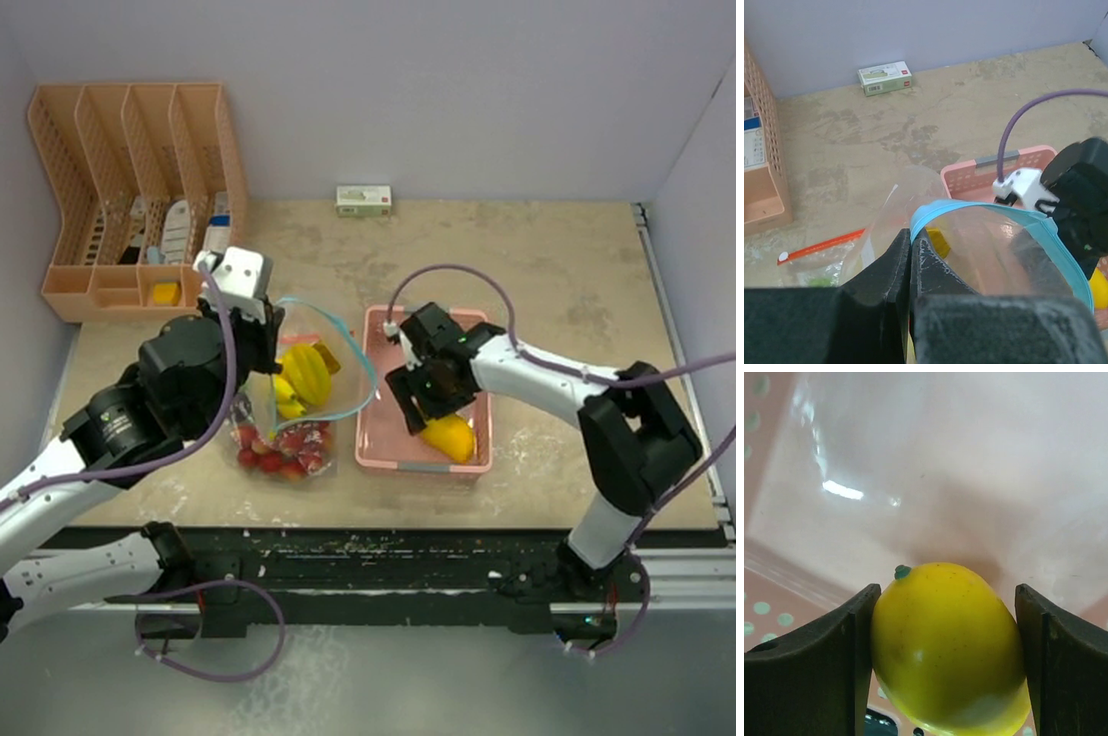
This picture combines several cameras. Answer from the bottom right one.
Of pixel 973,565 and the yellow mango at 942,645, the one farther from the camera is pixel 973,565.
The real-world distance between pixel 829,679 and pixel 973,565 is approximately 0.10m.
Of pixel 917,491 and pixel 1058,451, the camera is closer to pixel 1058,451.
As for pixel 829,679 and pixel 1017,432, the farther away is pixel 1017,432.
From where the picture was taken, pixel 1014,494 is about 0.14m away.
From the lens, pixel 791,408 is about 0.13m away.
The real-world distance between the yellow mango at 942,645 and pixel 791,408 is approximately 0.12m.
